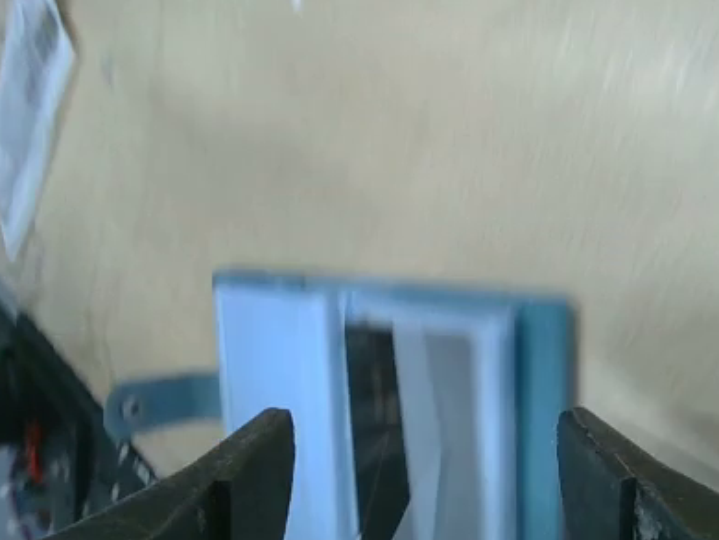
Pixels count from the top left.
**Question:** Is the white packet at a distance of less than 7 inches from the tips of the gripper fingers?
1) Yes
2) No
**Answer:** 2

